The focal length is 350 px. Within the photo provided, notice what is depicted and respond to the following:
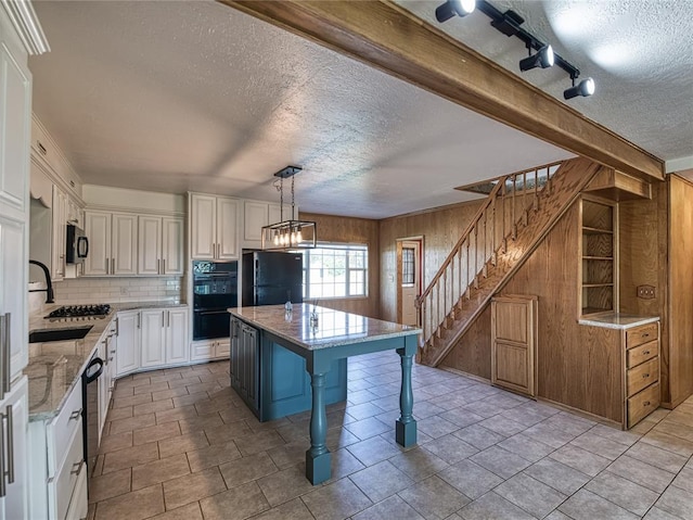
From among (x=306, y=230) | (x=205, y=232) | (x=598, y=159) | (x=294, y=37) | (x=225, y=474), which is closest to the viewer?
(x=294, y=37)

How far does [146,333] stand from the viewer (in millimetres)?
4741

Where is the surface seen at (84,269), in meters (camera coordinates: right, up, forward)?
(-3.38, -0.13, 4.55)

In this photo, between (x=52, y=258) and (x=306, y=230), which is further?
(x=306, y=230)

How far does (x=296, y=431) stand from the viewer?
3.09 meters

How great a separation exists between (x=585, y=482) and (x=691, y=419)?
1.94 m

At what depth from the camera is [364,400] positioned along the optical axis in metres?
3.81

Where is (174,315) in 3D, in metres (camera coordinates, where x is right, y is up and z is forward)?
(-2.41, -0.77, 4.94)

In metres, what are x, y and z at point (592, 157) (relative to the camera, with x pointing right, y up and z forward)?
(2.02, 0.84, 2.91)

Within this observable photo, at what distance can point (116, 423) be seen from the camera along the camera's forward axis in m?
3.22

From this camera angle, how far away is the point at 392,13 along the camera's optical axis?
4.79 feet

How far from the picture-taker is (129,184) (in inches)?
181

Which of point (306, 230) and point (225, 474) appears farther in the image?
point (306, 230)

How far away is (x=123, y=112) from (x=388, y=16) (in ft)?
6.57

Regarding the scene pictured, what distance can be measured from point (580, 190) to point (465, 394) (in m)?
2.45

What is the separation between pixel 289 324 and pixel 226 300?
2.51 meters

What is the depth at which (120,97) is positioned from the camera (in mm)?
2246

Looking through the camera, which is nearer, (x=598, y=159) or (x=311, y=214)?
(x=598, y=159)

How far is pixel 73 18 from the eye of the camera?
153 cm

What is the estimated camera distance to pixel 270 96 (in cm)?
224

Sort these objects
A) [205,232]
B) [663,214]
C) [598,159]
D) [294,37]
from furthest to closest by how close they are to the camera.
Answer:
1. [205,232]
2. [663,214]
3. [598,159]
4. [294,37]

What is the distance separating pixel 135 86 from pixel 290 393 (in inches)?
110

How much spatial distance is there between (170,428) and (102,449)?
51 centimetres
